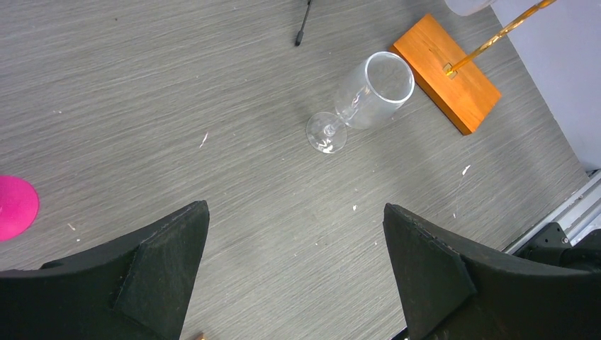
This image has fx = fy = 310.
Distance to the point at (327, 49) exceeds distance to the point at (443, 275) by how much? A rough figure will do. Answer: That's about 42 cm.
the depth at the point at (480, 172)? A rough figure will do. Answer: The depth is 55 cm.
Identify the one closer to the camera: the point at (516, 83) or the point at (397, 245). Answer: Should be the point at (397, 245).
